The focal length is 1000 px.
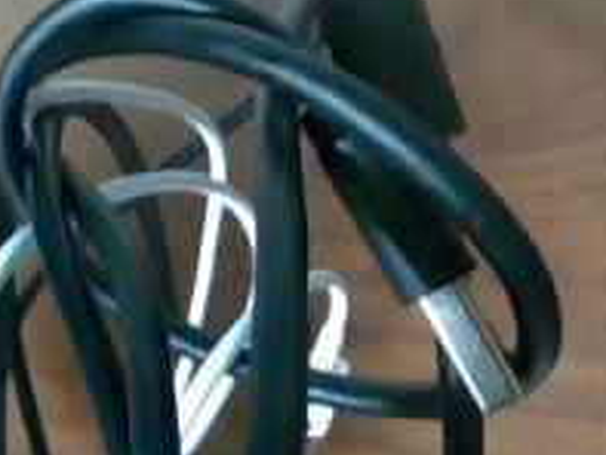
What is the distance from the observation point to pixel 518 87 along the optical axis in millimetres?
271

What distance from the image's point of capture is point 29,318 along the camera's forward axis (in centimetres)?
35.4

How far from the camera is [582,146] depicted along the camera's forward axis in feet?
0.84

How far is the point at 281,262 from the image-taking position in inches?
3.79

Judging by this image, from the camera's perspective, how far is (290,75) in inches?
4.04

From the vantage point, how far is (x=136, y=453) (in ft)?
0.31

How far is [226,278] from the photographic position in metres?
0.30

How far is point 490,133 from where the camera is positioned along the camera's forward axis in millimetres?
272

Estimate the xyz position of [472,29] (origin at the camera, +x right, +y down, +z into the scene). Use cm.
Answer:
(4.5, -5.4, 28.5)

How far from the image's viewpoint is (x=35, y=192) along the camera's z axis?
0.392 ft
